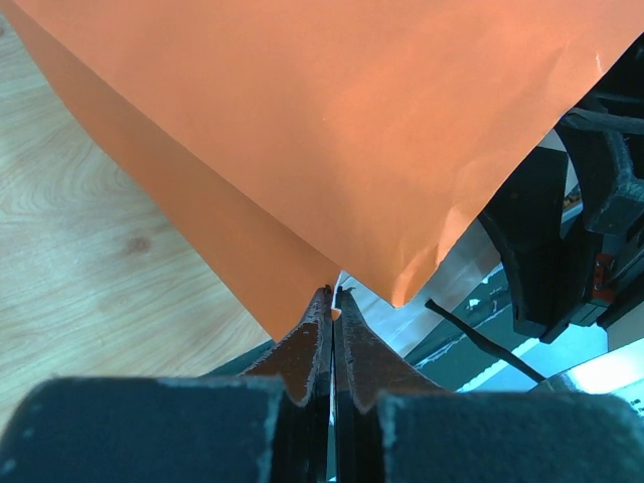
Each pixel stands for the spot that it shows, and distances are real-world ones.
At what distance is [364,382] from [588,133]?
0.348 ft

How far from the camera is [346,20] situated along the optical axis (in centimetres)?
11.9

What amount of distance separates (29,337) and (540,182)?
338 millimetres

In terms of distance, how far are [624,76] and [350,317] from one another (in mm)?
134

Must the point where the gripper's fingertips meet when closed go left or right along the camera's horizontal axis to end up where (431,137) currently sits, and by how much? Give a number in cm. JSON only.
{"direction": "right", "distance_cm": 2.4}

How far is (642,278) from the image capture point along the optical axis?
14.3 centimetres

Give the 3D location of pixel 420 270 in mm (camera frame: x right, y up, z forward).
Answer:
(25, -7, 109)

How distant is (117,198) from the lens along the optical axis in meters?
0.315

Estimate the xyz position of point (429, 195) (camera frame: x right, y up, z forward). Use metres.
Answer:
(0.027, 0.012, 0.110)

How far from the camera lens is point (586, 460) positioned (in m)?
0.030

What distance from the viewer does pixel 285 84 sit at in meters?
0.121

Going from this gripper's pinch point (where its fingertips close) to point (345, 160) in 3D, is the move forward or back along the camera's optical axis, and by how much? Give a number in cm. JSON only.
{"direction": "back", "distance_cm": 3.5}

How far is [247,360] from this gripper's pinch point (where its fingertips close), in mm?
244

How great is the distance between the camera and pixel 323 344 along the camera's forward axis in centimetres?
9.6

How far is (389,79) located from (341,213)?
3.7cm

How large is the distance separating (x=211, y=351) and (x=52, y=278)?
0.412 ft

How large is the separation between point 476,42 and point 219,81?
73mm

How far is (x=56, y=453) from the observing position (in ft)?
0.101

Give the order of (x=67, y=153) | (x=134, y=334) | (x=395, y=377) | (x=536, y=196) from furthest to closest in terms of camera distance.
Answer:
(x=134, y=334) → (x=67, y=153) → (x=536, y=196) → (x=395, y=377)

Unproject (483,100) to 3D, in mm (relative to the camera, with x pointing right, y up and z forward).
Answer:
(42, 37, 112)

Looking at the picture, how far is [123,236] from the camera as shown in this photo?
31.9cm

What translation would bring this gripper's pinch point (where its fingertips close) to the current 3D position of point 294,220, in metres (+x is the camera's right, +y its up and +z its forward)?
(-0.012, 0.025, -0.028)

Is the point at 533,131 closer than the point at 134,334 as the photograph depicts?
Yes

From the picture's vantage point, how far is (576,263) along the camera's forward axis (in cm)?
18.1

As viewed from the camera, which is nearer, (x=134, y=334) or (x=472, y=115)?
(x=472, y=115)

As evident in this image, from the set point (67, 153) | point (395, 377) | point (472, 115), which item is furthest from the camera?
point (67, 153)
